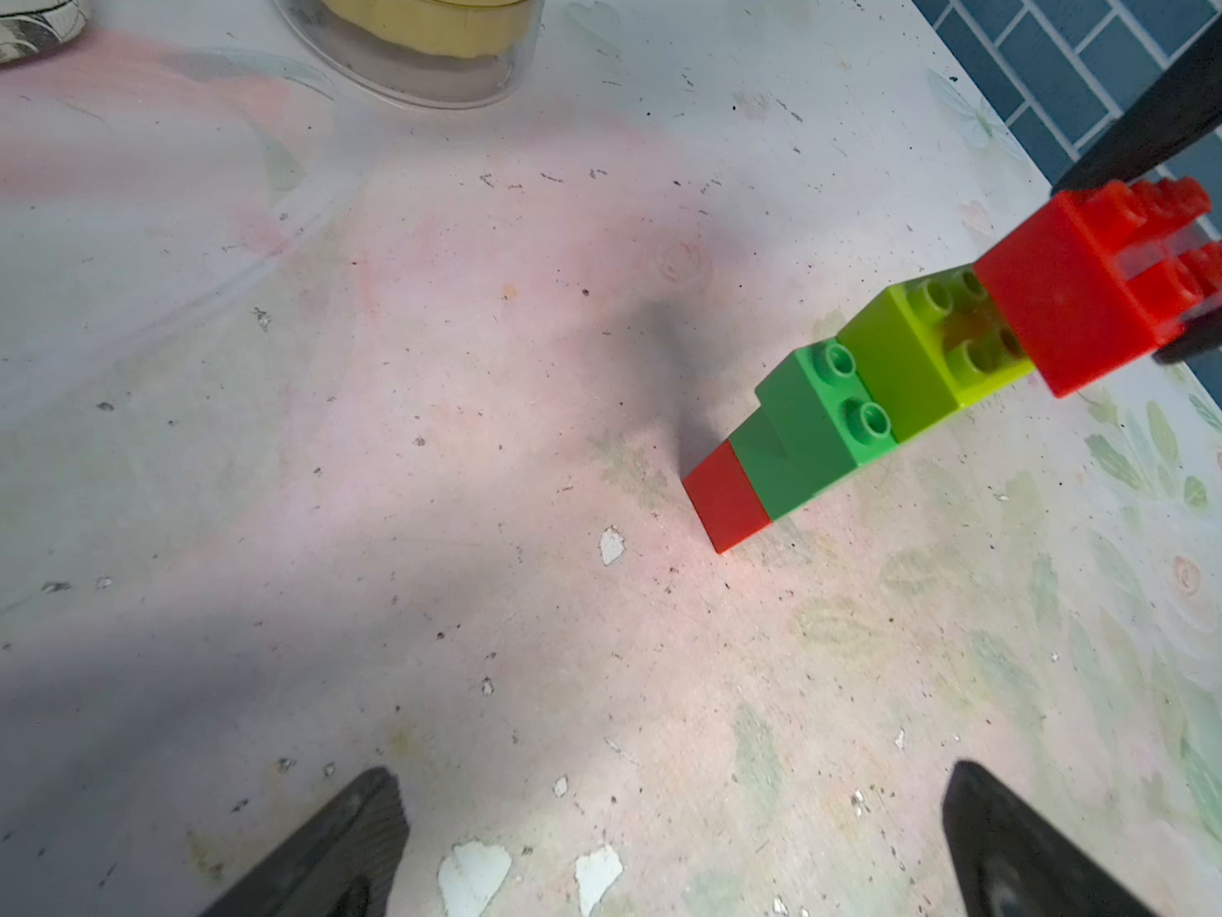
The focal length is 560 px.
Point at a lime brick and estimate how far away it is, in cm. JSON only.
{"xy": [933, 343], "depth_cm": 12.9}
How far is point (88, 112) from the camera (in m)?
0.184
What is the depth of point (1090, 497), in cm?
34.1
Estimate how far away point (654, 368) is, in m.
0.239
